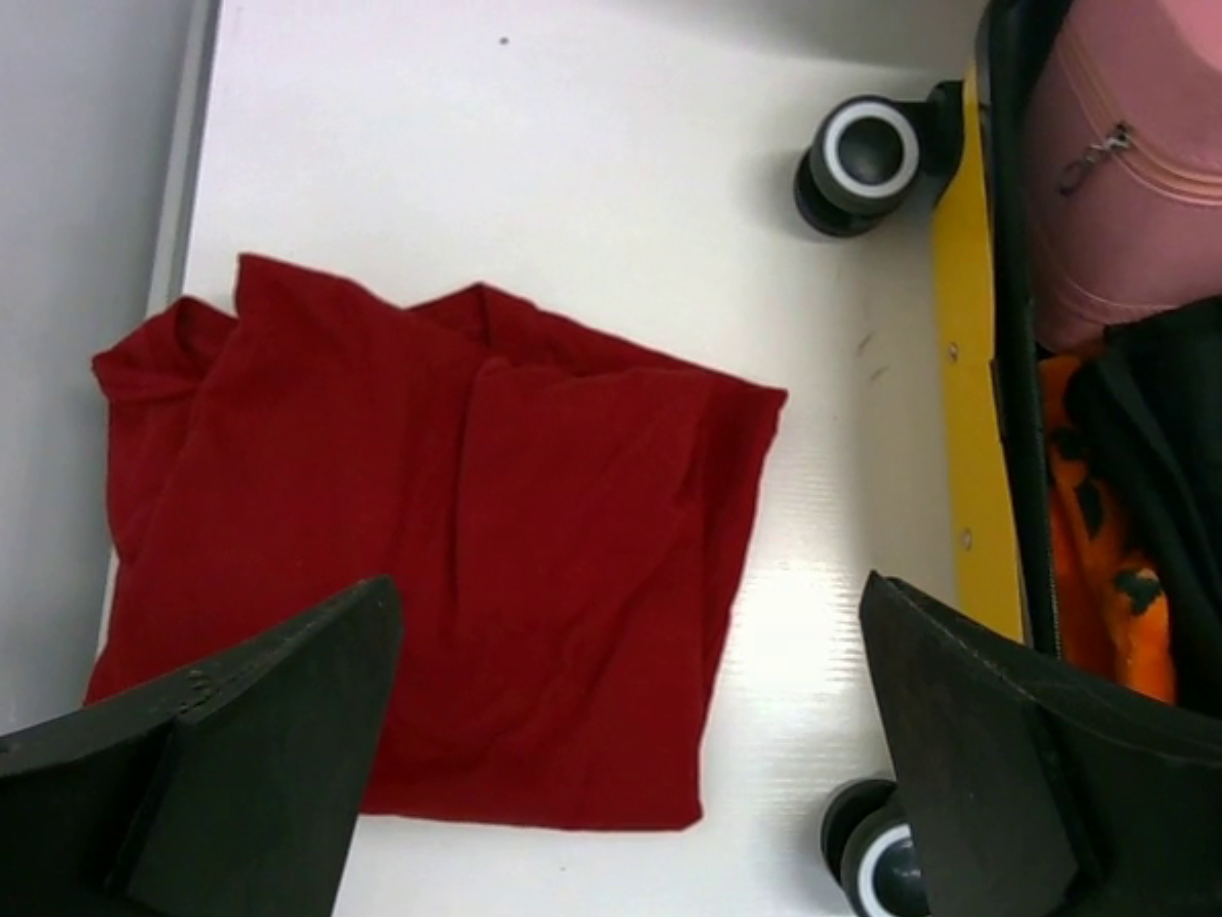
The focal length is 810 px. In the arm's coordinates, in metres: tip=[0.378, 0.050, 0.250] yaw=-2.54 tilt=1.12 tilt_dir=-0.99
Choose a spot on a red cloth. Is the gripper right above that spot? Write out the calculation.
Red cloth: at (548, 481)
Spot straight below the gripper: (633, 655)
Gap right in the image ≈ -0.037 m
Gap up in the image ≈ 0.077 m
Image right, in the arm's axes = (cos(yaw), sin(yaw)) = (cos(-2.54), sin(-2.54)) = (-0.824, -0.566)
Image up, in the arm's axes = (-sin(yaw), cos(yaw)) = (0.566, -0.824)
Move = gap right * image right + gap up * image up = -0.037 * (-0.824, -0.566) + 0.077 * (0.566, -0.824) = (0.074, -0.043) m
Target = tip + move = (0.378, 0.050) + (0.074, -0.043) = (0.452, 0.007) m
Distance to move = sqrt(0.074^2 + (-0.043)^2) = 0.086 m
Lined up (within 0.02 m)? 0.086 >= 0.02, so no
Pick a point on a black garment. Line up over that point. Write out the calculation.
Black garment: at (1192, 411)
Spot straight below the gripper: (633, 655)
Gap right in the image ≈ 0.208 m
Gap up in the image ≈ 0.082 m
Image right, in the arm's axes = (cos(yaw), sin(yaw)) = (cos(-2.54), sin(-2.54)) = (-0.824, -0.566)
Image up, in the arm's axes = (-sin(yaw), cos(yaw)) = (0.566, -0.824)
Move = gap right * image right + gap up * image up = 0.208 * (-0.824, -0.566) + 0.082 * (0.566, -0.824) = (-0.125, -0.185) m
Target = tip + move = (0.378, 0.050) + (-0.125, -0.185) = (0.253, -0.135) m
Distance to move = sqrt((-0.125)^2 + (-0.185)^2) = 0.223 m
Lined up before the move (within 0.02 m)? 0.223 >= 0.02, so no
